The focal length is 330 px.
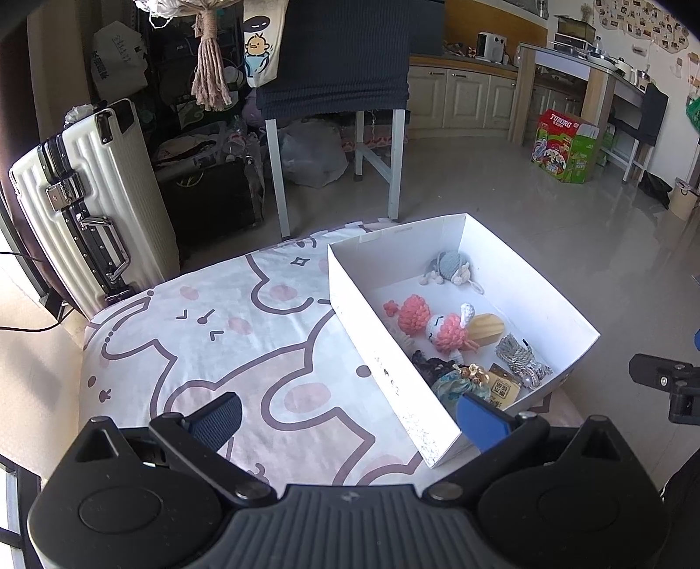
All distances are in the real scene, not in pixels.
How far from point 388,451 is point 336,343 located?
165mm

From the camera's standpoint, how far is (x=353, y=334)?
0.434 metres

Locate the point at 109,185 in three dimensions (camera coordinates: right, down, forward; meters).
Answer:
(-0.389, -0.204, 0.386)

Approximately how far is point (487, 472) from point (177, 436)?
80mm

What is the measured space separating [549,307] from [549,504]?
0.421 metres

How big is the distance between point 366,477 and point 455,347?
0.200 metres

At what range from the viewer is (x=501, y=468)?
0.066 m

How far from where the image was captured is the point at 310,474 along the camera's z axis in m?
0.322

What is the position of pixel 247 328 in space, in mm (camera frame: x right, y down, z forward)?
(-151, 24, 462)

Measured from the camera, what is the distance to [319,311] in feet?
1.584

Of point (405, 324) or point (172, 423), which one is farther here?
point (405, 324)

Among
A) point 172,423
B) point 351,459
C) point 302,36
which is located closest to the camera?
point 172,423

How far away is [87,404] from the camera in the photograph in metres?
0.347

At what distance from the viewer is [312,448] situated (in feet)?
1.117

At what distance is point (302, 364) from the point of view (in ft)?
1.390

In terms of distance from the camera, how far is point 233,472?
2.57 inches

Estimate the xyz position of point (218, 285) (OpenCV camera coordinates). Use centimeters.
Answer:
(-22.7, -4.7, 52.5)

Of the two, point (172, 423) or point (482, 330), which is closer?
point (172, 423)

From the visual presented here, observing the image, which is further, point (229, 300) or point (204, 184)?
point (204, 184)

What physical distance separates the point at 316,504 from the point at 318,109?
2.466 feet

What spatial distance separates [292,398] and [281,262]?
0.268 meters

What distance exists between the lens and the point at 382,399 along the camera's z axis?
39.1 cm

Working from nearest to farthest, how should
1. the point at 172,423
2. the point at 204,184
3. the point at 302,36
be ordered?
1. the point at 172,423
2. the point at 302,36
3. the point at 204,184
